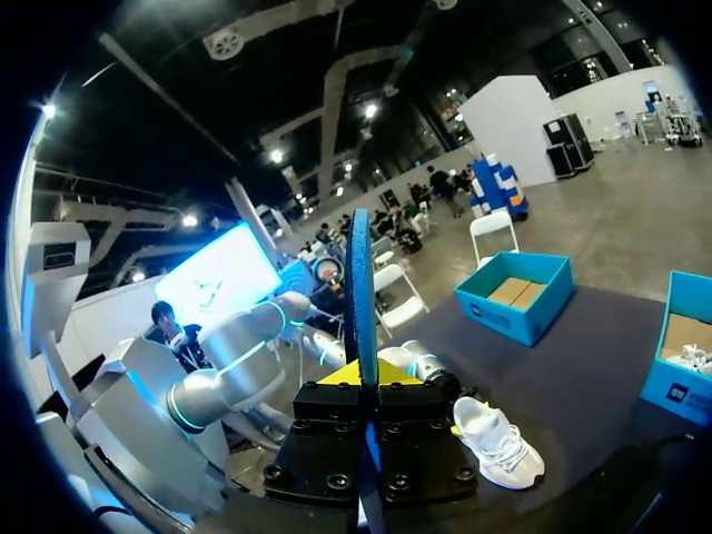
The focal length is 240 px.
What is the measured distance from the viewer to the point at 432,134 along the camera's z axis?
614.5 cm

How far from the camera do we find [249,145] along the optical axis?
4644 millimetres

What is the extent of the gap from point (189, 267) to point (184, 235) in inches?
186.51

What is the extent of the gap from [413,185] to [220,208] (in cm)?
560.8

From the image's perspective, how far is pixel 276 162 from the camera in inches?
226.61

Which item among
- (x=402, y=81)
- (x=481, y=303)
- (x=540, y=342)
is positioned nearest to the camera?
(x=540, y=342)

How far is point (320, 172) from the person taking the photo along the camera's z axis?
6.616m

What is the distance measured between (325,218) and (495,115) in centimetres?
563.5

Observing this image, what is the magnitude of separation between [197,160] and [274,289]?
15.447 feet

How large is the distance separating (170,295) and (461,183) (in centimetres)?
731.9

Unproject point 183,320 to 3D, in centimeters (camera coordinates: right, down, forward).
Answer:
(-152.5, 38.2, 141.4)

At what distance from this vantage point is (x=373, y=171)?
6849mm

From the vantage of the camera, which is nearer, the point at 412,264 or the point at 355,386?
the point at 355,386

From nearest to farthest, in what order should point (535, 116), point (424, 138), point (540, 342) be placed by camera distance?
point (540, 342)
point (535, 116)
point (424, 138)

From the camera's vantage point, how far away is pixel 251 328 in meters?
0.419

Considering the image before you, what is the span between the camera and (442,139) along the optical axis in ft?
20.171

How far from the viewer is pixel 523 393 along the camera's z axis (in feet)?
1.499

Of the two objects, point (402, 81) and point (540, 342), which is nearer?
point (540, 342)

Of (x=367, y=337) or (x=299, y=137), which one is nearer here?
(x=367, y=337)

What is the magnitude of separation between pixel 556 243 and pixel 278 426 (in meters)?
3.507

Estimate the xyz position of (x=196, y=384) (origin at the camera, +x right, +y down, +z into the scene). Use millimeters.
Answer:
(-343, 217, 325)

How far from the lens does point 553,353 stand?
1.610 feet

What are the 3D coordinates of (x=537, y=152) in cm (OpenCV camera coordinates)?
(415.4, -301.8, 417.8)
